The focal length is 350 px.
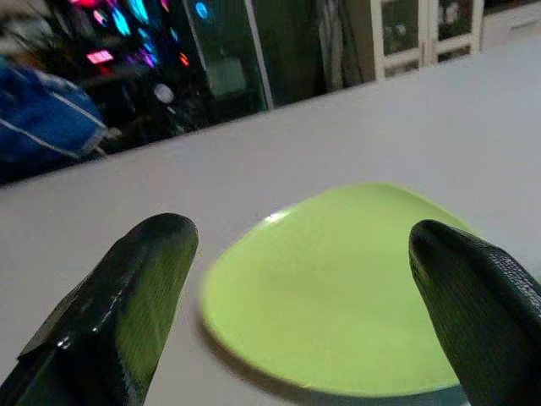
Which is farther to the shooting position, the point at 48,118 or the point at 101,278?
the point at 48,118

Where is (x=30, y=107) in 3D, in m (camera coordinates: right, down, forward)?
(-0.555, -0.214, 0.783)

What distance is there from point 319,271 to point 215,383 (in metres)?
0.10

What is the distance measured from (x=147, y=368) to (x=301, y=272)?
19.9cm

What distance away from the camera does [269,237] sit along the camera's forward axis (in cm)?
31.0

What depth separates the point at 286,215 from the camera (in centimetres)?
33.1

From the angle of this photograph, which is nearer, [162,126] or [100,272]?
[100,272]

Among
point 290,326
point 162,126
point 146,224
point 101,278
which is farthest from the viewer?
point 162,126

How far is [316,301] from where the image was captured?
0.23 meters

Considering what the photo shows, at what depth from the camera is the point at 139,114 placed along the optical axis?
1.01 m

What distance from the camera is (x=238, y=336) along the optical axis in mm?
215

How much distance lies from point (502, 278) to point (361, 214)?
9.64 inches

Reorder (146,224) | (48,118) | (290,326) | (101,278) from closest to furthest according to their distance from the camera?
(101,278) → (146,224) → (290,326) → (48,118)

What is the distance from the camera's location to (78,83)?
3.217 ft

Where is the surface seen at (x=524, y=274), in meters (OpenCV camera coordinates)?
(0.048, 0.014, 0.066)

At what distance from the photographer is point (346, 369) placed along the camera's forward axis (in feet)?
0.59

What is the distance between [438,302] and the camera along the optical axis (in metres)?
0.09

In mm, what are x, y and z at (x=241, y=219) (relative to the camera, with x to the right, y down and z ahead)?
(-33, 18, 359)

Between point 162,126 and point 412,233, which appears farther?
point 162,126

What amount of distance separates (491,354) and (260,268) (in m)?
0.22

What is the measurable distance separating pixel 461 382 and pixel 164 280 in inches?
2.82

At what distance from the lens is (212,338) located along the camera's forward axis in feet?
0.74
